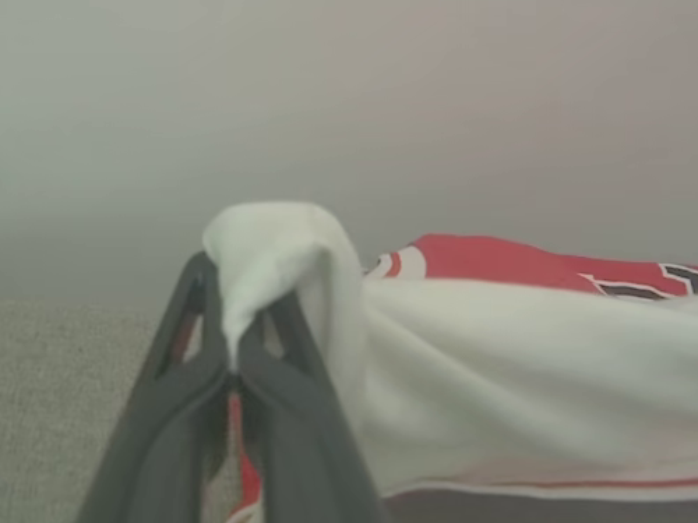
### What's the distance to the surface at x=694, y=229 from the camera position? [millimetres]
464 mm

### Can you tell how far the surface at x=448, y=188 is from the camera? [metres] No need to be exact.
0.42 m

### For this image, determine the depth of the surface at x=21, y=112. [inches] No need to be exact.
14 in

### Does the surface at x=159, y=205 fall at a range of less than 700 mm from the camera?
Yes

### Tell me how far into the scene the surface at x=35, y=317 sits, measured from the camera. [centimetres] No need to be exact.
25 cm

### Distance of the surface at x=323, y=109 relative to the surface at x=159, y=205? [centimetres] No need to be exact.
12 cm

